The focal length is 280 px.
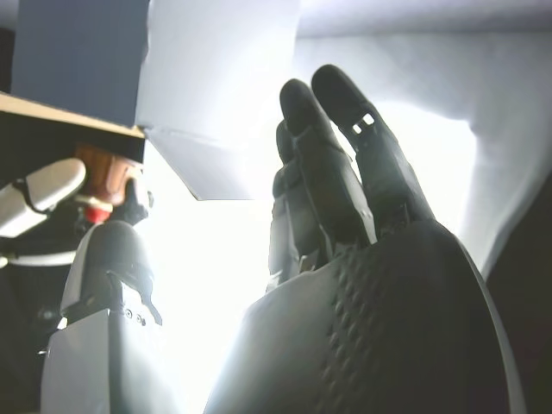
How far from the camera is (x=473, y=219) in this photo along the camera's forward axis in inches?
11.23

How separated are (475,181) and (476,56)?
0.409 feet

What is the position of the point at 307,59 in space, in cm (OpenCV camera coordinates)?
(1.6, -21.5, 37.9)

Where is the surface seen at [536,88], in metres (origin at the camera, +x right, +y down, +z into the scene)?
(0.224, -0.123, 0.258)

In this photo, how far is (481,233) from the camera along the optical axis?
283 millimetres

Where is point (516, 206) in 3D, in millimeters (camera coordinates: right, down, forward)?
(216, -13, 276)

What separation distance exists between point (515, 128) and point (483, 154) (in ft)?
0.113

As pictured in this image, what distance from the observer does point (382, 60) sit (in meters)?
0.329

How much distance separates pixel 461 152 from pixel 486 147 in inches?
0.86

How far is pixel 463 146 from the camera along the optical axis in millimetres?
287

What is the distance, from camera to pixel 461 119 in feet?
0.941

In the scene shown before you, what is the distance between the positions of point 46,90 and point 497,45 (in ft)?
1.288

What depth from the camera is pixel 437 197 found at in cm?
30.1

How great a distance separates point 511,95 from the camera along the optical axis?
0.267 meters

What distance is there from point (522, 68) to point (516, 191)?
11.5 centimetres

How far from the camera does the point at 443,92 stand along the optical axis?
29.4cm

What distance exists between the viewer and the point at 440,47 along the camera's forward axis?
0.973ft

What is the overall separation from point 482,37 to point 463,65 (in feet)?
0.099
